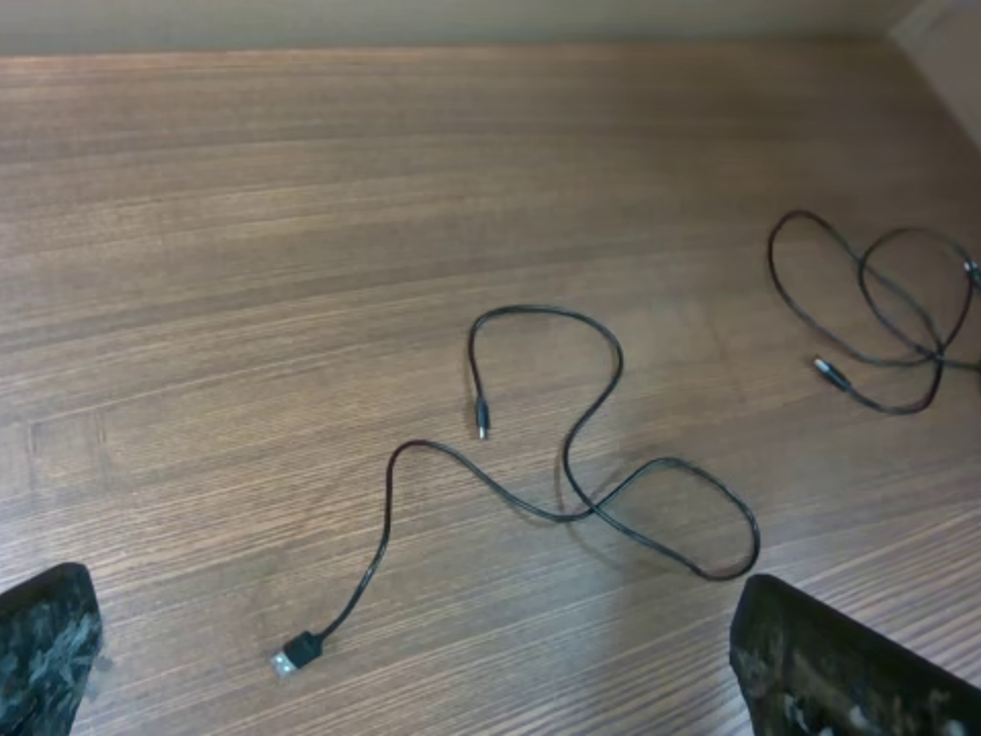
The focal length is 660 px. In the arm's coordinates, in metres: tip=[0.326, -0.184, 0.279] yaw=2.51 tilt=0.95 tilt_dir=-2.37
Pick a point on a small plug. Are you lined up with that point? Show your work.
Small plug: pixel (303, 651)
Spot straight below the gripper: (293, 676)
Offset right in the image ≈ 0.004 m
Offset up in the image ≈ 0.013 m
Image right, in the arm's axes = (cos(yaw), sin(yaw)) = (cos(2.51), sin(2.51)) = (-0.807, 0.590)
Image up, in the arm's axes = (-sin(yaw), cos(yaw)) = (-0.590, -0.807)
Move = offset right · image right + offset up · image up = 0.004 · (-0.807, 0.590) + 0.013 · (-0.590, -0.807) = (-0.011, -0.008) m
New position = tip + move = (0.326, -0.184) + (-0.011, -0.008) = (0.315, -0.192) m
Length of the move = √((-0.011)² + (-0.008)²) = 0.014 m
Lined up (within 0.02 m)? 0.014 < 0.02, so yes
